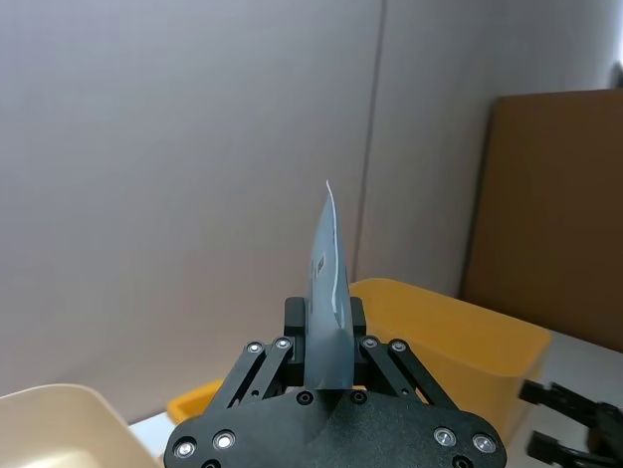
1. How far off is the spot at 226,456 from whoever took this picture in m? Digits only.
0.107
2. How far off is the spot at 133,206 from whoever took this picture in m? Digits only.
0.406
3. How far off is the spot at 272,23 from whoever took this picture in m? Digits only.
0.477
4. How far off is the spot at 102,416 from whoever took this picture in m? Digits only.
0.370
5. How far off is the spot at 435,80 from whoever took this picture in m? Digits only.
0.754
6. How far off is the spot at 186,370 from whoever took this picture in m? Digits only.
0.496
